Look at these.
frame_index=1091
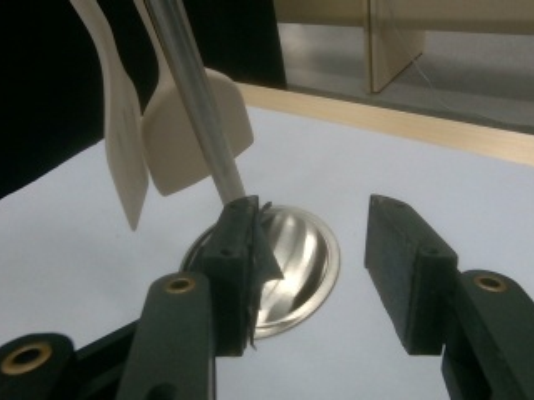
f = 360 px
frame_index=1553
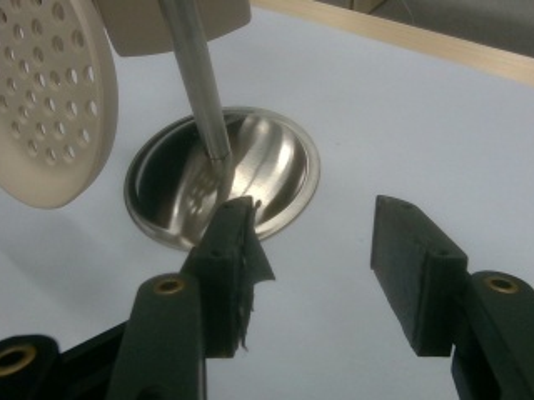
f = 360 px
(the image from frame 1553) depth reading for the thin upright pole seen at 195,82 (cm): 21
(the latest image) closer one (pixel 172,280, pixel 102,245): pixel 172,280
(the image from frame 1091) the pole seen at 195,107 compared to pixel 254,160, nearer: pole seen at 195,107
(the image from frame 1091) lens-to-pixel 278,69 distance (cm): 152
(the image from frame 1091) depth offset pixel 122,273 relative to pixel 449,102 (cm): -130
